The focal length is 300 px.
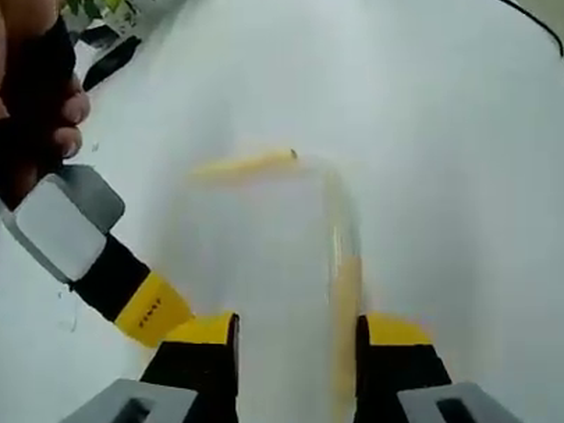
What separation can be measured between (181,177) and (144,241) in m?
0.07

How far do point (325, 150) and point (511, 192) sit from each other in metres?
0.15

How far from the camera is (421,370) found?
6.5 cm

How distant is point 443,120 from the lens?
0.19m

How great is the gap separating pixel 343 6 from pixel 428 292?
1.043 feet

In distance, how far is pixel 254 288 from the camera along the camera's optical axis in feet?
0.69

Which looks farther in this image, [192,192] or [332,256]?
[192,192]

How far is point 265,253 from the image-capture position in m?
0.21

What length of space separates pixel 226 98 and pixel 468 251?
0.873 feet

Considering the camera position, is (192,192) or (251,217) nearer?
(251,217)

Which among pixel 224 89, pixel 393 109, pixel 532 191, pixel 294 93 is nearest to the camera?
pixel 532 191

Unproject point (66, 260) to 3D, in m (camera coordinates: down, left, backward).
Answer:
(0.018, 0.070, -0.076)

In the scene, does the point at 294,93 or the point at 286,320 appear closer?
the point at 286,320

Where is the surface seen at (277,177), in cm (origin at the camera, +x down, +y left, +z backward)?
(-2.7, 0.3, -23.3)

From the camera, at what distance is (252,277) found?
8.36 inches

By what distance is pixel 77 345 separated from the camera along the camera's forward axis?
0.870 ft

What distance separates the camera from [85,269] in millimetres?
81

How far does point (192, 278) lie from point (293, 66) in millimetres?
223

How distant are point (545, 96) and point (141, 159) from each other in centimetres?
41.9

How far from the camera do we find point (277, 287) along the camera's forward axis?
0.20m

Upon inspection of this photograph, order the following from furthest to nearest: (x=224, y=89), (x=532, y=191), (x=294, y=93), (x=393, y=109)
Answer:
(x=224, y=89), (x=294, y=93), (x=393, y=109), (x=532, y=191)

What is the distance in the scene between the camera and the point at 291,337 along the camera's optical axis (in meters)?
0.19

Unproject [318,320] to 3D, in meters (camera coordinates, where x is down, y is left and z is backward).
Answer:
(0.072, -0.023, -0.185)
